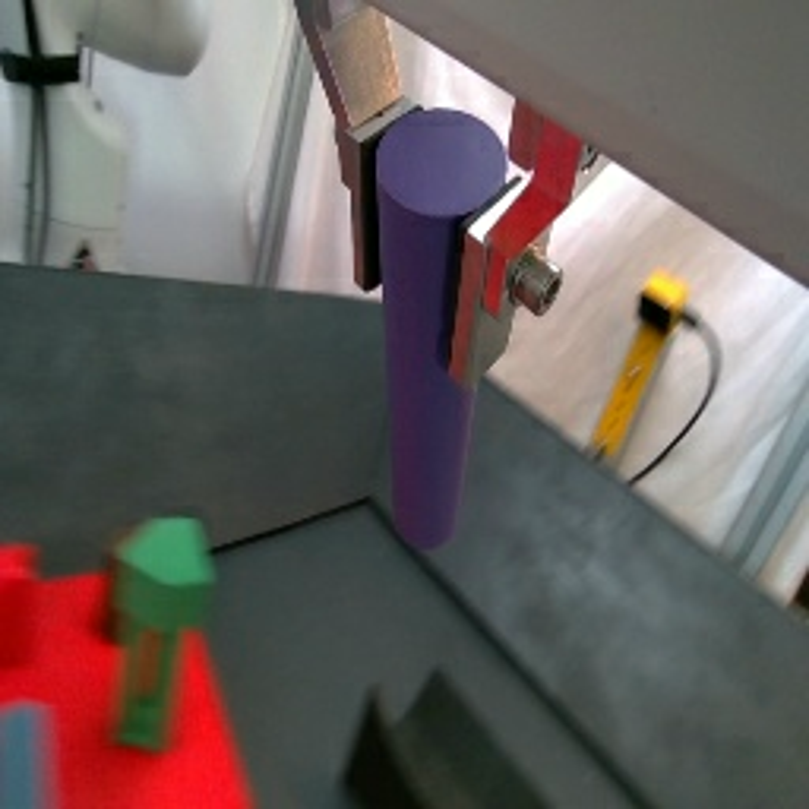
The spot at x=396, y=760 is 5.8 cm above the table.
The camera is 33.4 cm above the table.
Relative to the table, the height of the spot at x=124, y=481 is 5.2 cm.
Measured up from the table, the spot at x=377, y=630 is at 0.0 cm.
